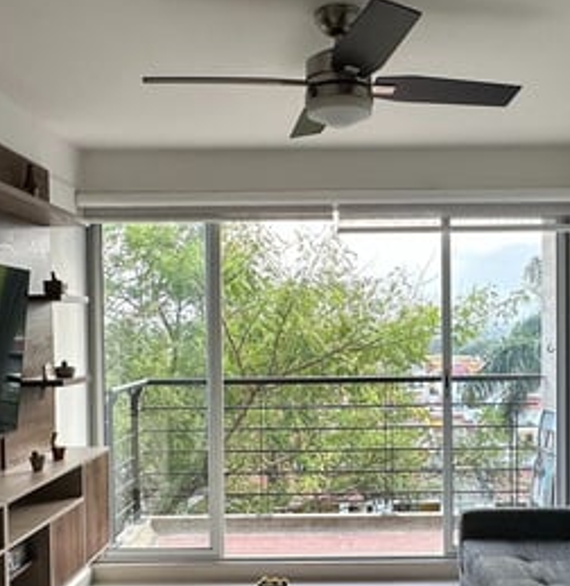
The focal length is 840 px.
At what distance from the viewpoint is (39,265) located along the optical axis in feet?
13.4

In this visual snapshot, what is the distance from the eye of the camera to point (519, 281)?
480 centimetres

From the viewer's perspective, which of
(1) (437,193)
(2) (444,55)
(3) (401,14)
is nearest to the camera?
(3) (401,14)

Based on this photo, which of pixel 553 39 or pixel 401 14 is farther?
pixel 553 39

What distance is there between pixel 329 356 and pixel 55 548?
6.65ft

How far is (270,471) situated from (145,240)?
5.07ft

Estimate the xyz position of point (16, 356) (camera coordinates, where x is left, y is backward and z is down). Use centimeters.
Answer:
(110, -351, 27)

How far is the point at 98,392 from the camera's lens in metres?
4.86

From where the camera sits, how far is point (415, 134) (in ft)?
14.2

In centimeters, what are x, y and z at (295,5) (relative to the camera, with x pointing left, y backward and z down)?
(-4, -265, -88)

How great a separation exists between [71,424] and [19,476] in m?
1.00

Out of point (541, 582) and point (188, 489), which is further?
point (188, 489)

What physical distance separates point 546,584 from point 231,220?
2.56m

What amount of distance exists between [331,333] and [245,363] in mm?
537

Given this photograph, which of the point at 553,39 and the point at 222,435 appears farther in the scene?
the point at 222,435

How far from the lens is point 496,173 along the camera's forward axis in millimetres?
4641

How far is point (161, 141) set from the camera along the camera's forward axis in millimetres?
4527

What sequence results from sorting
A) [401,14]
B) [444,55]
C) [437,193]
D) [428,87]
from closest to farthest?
[401,14]
[428,87]
[444,55]
[437,193]

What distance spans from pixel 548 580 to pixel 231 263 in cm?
253

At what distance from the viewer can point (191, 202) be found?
467cm

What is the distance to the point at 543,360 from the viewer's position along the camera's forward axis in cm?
484

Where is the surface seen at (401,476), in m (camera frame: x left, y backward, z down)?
(-0.70, -4.92, 1.11)

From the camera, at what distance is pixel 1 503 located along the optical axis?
2.99 m
